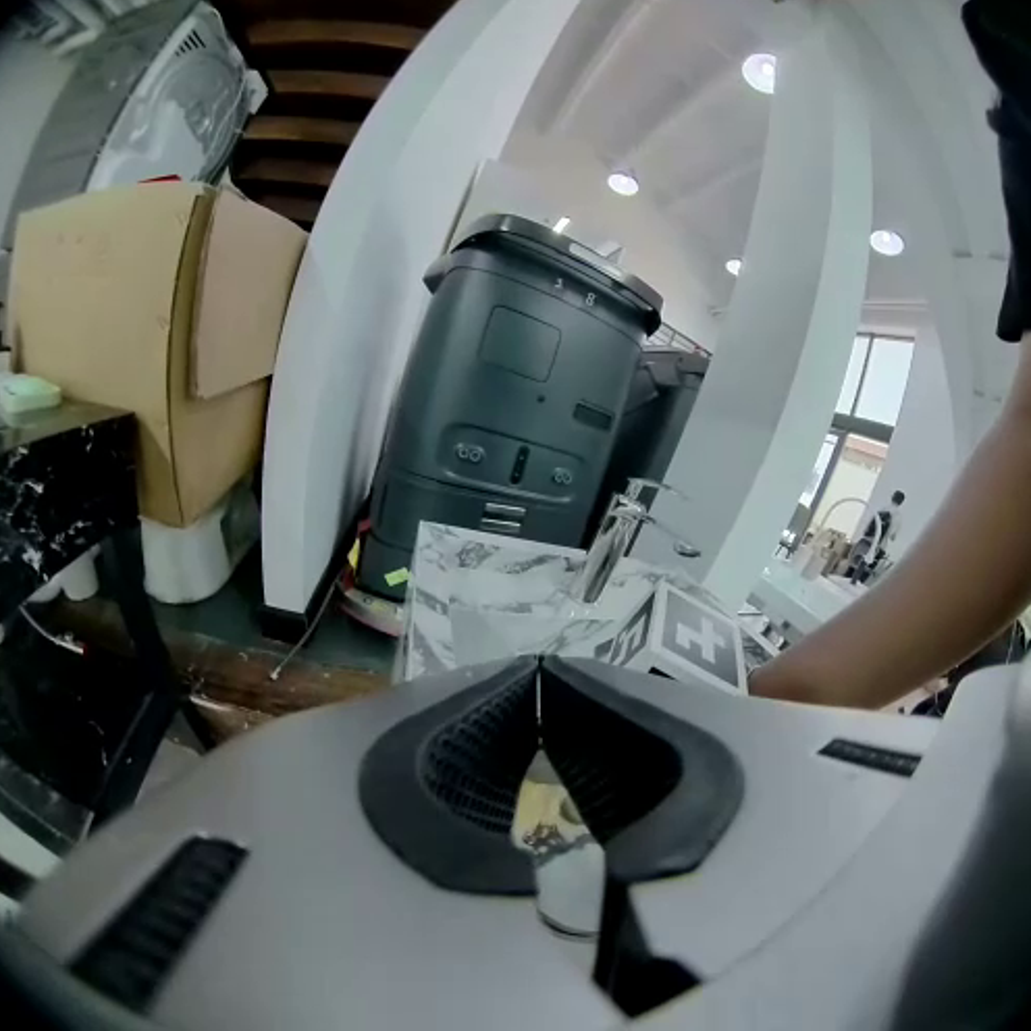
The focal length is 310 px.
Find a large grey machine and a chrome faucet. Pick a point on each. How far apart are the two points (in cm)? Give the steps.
Large grey machine: pixel (533, 331), depth ≈ 60.2 cm
Chrome faucet: pixel (626, 516), depth ≈ 36.4 cm
Offset across the image ≈ 38.9 cm
Depth offset = 60.2 − 36.4 = 23.8 cm
Total distance = √(offset across the image² + depth offset²) = √(38.9² + 23.8²) = 45.6 cm
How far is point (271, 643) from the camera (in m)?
0.587
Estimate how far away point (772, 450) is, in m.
0.501
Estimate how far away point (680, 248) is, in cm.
411.8
